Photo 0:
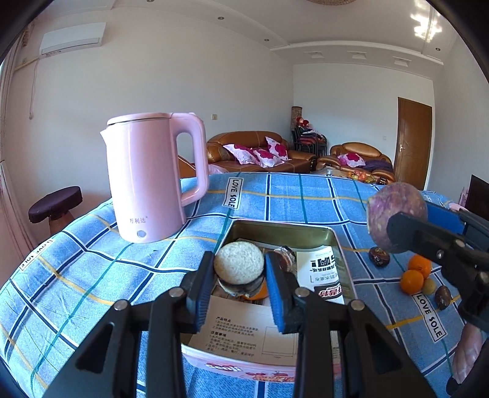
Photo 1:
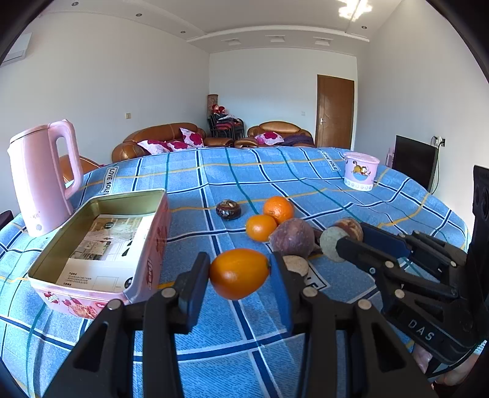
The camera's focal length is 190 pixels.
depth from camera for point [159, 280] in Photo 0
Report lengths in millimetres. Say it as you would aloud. two hundred seventeen millimetres
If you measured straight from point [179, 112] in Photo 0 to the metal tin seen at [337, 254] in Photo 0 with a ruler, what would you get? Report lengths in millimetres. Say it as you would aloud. two thousand five hundred sixteen millimetres
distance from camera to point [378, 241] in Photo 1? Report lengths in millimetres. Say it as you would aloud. one hundred thirty-one millimetres
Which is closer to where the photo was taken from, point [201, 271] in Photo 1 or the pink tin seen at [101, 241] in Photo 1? point [201, 271] in Photo 1
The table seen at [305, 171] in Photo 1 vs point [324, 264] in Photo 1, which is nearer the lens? point [324, 264] in Photo 1
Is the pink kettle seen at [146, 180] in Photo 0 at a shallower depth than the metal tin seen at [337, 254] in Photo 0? no
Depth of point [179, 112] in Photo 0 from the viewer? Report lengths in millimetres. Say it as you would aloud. two thousand one hundred forty-two millimetres
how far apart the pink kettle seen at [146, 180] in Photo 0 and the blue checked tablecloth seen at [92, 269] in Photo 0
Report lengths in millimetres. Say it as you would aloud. one hundred seventy millimetres
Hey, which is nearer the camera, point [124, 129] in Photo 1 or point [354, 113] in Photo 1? point [124, 129] in Photo 1
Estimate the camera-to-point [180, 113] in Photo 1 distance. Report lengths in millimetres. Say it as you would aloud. three thousand two hundred sixty-two millimetres
